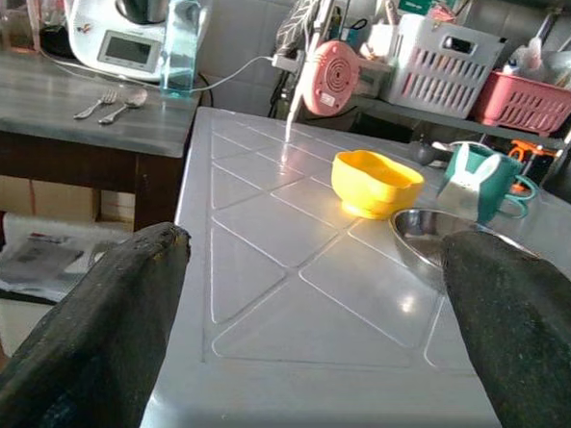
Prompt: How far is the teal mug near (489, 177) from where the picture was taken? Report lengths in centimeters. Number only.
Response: 46.8

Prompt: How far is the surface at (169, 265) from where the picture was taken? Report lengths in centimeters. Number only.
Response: 8.6

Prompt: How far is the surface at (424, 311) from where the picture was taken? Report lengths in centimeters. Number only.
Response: 30.9

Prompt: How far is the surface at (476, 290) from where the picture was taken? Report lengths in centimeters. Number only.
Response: 8.7

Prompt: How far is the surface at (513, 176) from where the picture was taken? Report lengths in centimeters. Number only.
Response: 46.8

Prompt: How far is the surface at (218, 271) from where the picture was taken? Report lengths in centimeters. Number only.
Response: 28.9

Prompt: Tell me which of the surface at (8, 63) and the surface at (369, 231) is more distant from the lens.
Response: surface at (8, 63)

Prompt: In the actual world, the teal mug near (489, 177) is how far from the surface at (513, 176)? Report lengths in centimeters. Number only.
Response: 2.9

